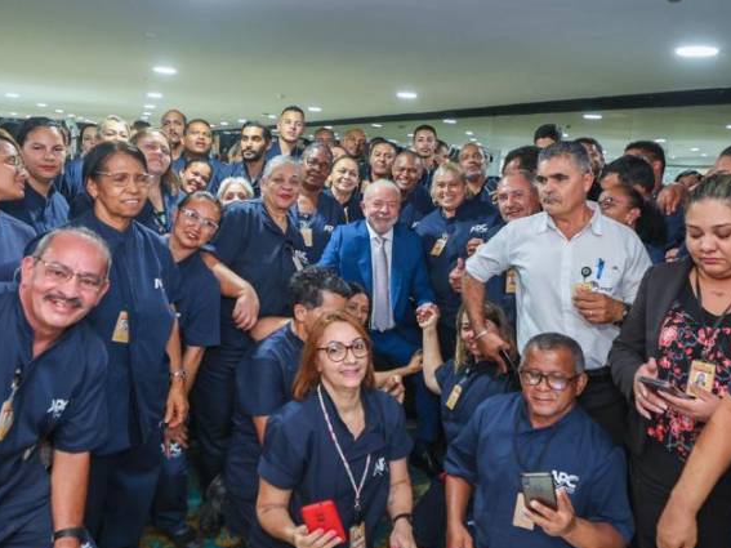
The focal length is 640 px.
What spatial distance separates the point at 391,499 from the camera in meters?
2.22

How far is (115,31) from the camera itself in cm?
556

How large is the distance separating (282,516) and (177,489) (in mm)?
1075

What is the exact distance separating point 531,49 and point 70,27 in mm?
3904

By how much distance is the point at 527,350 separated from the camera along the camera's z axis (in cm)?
217

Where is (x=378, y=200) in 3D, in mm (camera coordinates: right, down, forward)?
(67, -402, 3527)

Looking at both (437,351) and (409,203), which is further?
(409,203)

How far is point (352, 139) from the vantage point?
6.73 metres

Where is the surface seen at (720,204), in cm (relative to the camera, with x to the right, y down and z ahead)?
(102, -20, 188)

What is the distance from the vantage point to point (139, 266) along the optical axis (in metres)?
2.40

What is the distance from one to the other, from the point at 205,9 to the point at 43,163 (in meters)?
2.05

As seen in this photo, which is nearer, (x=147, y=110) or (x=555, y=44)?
(x=555, y=44)

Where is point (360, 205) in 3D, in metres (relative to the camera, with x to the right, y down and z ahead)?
(-0.04, -0.47, 4.41)

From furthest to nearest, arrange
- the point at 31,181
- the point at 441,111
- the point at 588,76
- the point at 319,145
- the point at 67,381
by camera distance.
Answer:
the point at 441,111, the point at 588,76, the point at 319,145, the point at 31,181, the point at 67,381

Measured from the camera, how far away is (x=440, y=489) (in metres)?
2.95

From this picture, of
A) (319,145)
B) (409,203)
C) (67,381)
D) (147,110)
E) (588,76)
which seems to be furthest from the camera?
(147,110)

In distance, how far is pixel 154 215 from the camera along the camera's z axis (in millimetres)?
3586

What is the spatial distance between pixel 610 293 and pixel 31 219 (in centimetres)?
266

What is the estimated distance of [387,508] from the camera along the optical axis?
7.97 feet

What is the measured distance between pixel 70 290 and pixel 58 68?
752 centimetres

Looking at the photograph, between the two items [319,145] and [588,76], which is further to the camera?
[588,76]

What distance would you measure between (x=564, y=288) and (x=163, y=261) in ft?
5.22

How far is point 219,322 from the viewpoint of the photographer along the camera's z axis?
303 cm
